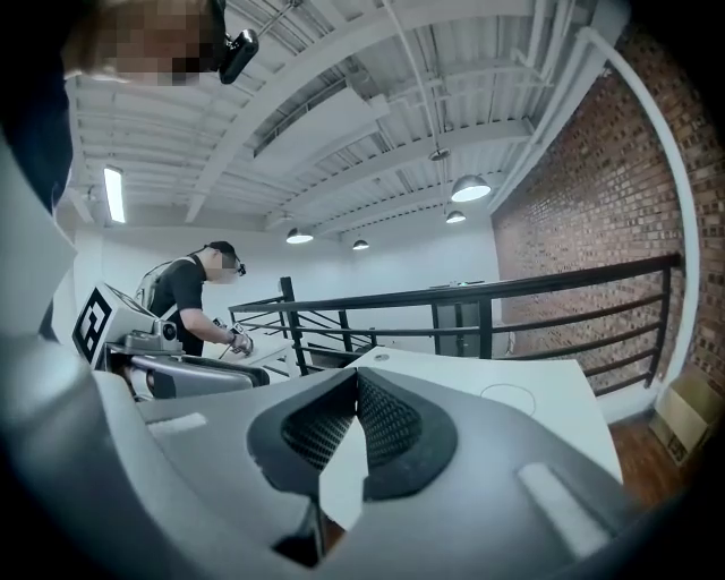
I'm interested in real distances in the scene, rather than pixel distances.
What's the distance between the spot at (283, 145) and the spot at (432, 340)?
5.75 m
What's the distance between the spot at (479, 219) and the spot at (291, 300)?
5.58 m
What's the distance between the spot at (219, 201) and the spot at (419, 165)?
3.82 m
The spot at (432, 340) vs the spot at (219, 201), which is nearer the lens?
The spot at (219, 201)
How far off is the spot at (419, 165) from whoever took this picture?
2.70 m
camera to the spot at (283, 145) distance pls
1.43 m
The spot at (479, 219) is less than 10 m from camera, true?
Yes
